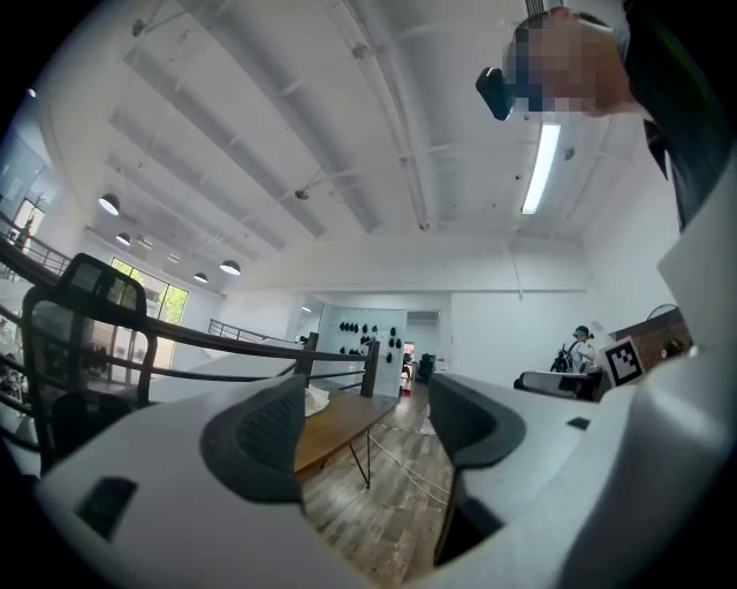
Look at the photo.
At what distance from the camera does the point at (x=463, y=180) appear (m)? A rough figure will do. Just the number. 2.13
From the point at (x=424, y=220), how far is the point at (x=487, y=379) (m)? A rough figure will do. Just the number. 2.75
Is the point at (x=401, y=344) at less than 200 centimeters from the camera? No
